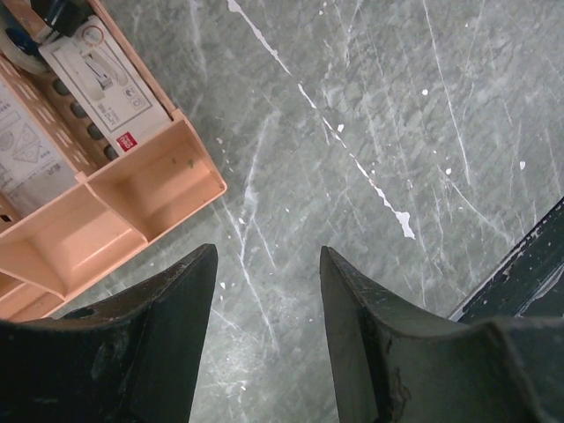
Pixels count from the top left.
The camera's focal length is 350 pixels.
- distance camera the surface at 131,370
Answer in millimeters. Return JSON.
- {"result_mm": 66}
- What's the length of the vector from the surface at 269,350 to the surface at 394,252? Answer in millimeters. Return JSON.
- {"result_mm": 175}
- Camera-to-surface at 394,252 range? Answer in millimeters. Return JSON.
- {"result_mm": 390}
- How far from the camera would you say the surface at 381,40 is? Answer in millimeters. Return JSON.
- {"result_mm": 376}
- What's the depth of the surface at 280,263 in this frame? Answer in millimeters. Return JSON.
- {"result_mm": 362}
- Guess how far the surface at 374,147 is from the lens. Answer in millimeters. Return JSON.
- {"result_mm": 380}
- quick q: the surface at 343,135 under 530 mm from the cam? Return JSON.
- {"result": true}
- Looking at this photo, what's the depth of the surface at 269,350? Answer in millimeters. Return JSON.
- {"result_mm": 363}
